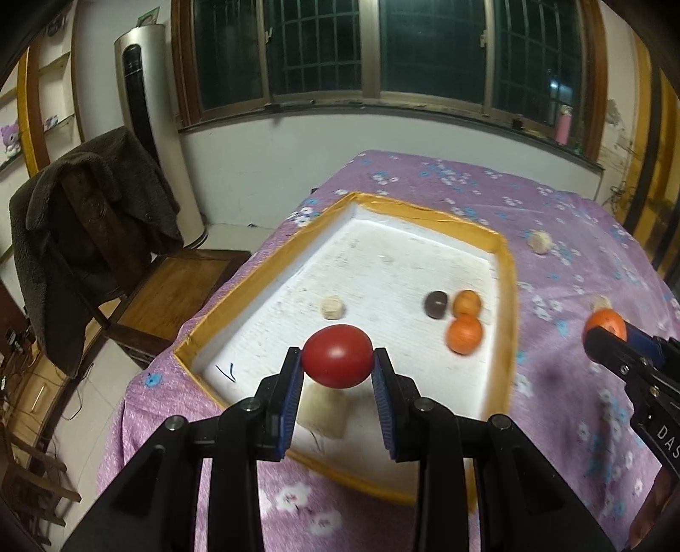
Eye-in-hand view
Query: distance point (440,215) and the dark fruit at (436,304)
[inches] Just the number.
Result: 5.7
Query: Is point (247,237) further away from the camera than the pale block at (325,414)?
Result: yes
Query: Tell me if the red tomato at (338,356) is farther away than the dark fruit at (436,304).
Result: no
